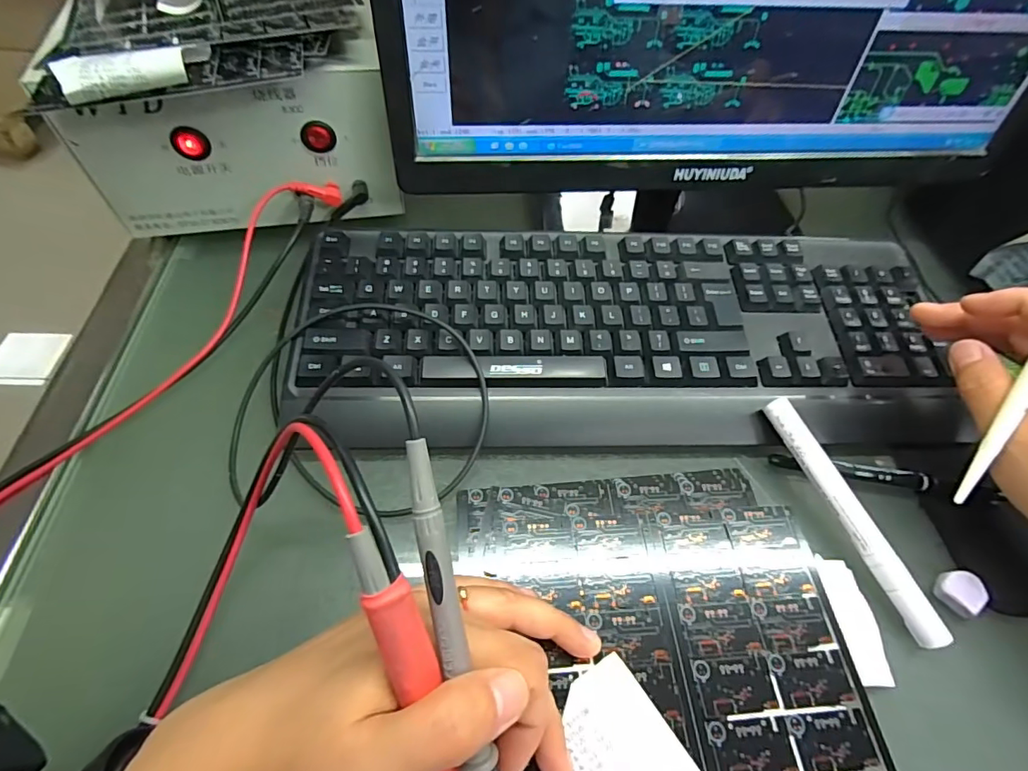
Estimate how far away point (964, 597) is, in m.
0.267
